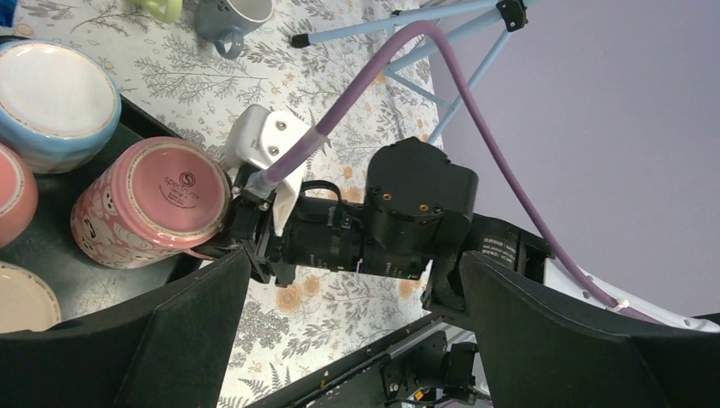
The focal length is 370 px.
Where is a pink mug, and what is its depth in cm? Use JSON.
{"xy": [151, 208], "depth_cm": 24.9}
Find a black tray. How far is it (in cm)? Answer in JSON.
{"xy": [91, 286], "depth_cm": 33.3}
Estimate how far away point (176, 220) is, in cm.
25.9
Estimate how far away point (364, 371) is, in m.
0.569
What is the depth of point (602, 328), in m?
0.067
